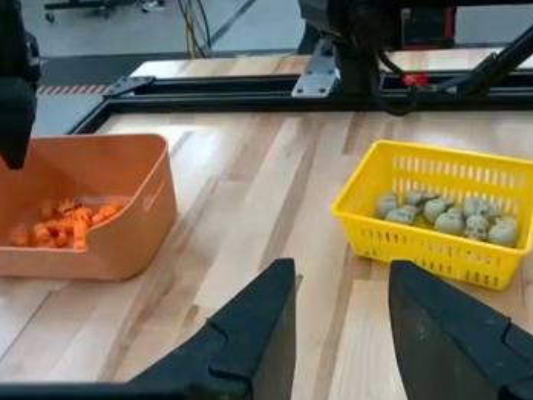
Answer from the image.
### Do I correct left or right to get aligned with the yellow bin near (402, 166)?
right

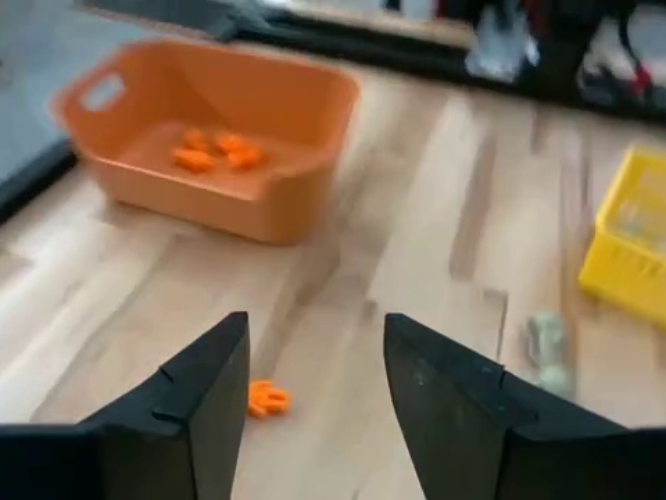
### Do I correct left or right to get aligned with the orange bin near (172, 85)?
left

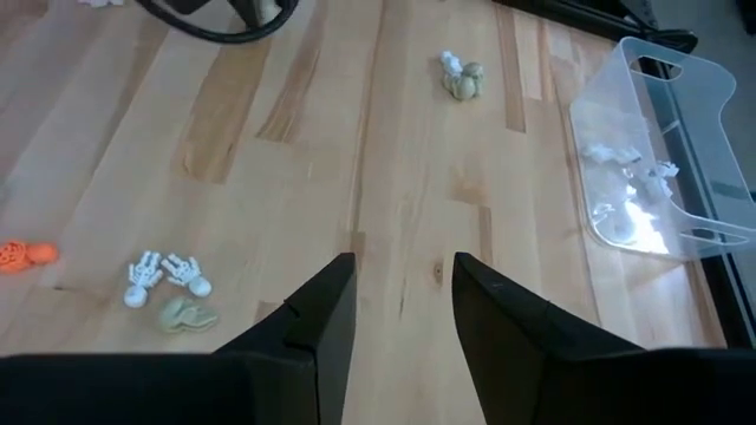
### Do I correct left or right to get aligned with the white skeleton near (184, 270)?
left

